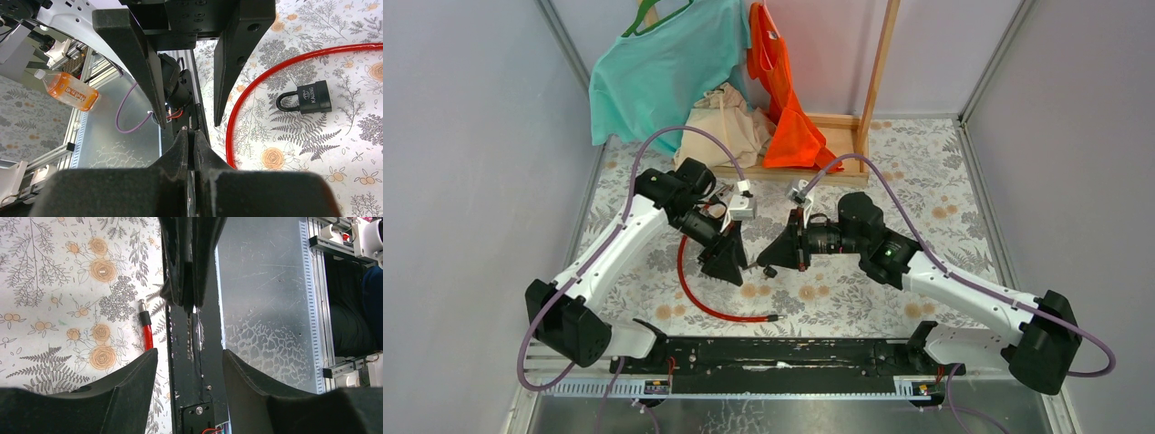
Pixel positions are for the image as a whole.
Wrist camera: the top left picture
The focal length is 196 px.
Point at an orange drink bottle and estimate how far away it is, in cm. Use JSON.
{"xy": [72, 92], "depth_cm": 67.8}
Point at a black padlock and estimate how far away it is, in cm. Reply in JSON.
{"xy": [311, 96], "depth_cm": 34.2}
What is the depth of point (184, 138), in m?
0.12
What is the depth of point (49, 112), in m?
1.96
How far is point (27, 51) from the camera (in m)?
2.10
